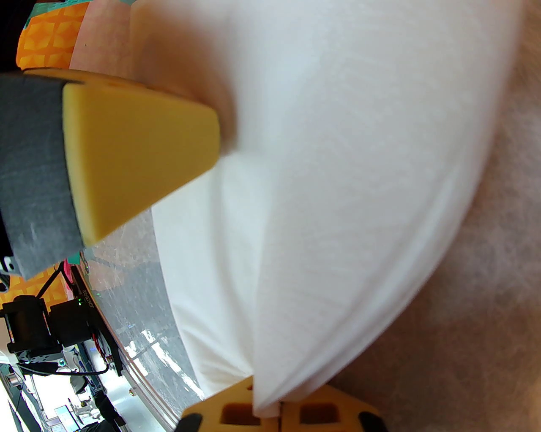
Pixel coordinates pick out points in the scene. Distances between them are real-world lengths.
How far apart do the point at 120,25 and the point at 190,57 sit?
14.4 centimetres

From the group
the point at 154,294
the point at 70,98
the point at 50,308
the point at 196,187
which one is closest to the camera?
the point at 70,98

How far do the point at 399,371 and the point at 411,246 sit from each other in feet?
0.114

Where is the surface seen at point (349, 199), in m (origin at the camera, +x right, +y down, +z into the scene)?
(0.017, -0.007, 0.060)

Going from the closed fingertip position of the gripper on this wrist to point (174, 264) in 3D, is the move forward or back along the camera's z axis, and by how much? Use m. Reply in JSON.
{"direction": "forward", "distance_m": 0.028}

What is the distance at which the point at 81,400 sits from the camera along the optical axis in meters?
1.942

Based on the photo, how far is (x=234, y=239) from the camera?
88 millimetres

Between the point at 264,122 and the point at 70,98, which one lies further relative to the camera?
the point at 264,122

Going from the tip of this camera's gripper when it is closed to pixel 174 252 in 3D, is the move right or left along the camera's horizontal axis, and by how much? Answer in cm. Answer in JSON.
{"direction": "left", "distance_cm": 4.4}

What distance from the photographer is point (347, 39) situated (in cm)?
5.2

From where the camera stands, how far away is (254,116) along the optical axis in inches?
2.85

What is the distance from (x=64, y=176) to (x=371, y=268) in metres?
0.067

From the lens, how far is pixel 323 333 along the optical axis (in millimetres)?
71

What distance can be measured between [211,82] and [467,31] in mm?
77

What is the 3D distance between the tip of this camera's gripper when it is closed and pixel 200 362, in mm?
50

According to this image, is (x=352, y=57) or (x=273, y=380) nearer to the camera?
(x=352, y=57)

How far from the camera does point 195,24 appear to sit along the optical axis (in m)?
0.084

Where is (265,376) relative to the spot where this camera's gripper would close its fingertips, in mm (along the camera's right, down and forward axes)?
(-5, -4, -11)

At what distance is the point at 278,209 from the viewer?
72 millimetres

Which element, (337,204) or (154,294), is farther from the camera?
(154,294)

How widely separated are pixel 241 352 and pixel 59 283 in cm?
60.2

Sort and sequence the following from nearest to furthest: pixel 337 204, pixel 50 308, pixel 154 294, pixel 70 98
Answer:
1. pixel 70 98
2. pixel 337 204
3. pixel 154 294
4. pixel 50 308

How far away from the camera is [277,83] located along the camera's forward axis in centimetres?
6.5

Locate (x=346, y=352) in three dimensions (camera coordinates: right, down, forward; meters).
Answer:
(0.020, 0.033, 0.070)

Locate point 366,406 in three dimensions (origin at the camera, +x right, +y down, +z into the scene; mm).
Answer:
(25, 48, 63)

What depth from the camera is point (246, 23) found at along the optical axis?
6.9 centimetres

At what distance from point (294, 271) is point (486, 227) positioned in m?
0.048
